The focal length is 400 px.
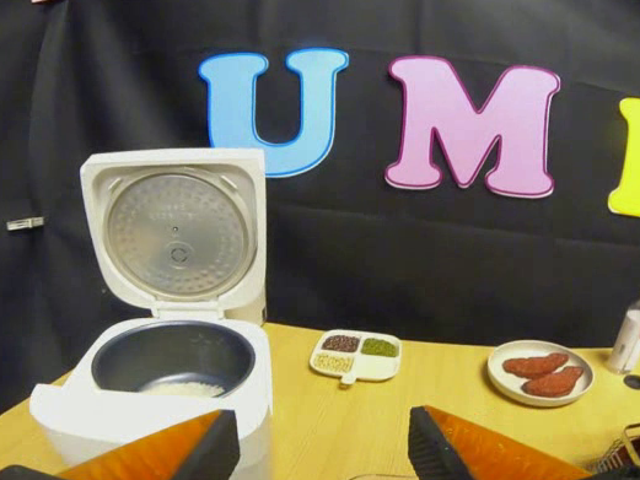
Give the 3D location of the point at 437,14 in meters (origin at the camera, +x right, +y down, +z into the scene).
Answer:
(0.236, -0.509, 0.636)

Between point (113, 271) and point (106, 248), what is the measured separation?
39 mm

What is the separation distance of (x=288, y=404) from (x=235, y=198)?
0.36 meters

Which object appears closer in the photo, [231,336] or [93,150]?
[231,336]

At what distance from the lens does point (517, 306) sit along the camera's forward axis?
0.74 metres

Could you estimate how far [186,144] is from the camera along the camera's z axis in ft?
2.70

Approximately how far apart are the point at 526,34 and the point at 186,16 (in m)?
0.74

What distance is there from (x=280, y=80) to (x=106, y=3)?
23.00 inches

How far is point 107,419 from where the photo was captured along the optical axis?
0.26 metres

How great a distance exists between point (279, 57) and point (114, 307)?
0.85 m

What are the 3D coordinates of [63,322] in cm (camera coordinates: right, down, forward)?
(-70.7, 25.9, 89.6)

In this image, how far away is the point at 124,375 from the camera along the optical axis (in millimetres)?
446

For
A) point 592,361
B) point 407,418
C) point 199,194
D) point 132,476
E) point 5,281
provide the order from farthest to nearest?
point 5,281 > point 592,361 > point 407,418 > point 199,194 > point 132,476

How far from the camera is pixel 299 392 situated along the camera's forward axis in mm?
588

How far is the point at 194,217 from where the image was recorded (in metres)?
0.48

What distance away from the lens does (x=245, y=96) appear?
75.8 cm

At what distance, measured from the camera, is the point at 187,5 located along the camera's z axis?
716 millimetres

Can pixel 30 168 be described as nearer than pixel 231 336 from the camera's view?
No

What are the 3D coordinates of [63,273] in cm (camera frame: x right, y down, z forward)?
(-68.9, 10.2, 89.1)

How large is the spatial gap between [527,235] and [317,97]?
0.52 m

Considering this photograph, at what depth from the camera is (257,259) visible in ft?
1.67

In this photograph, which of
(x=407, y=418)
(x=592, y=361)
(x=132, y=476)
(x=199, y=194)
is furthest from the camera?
(x=592, y=361)

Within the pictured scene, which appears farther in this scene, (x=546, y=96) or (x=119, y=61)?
(x=119, y=61)
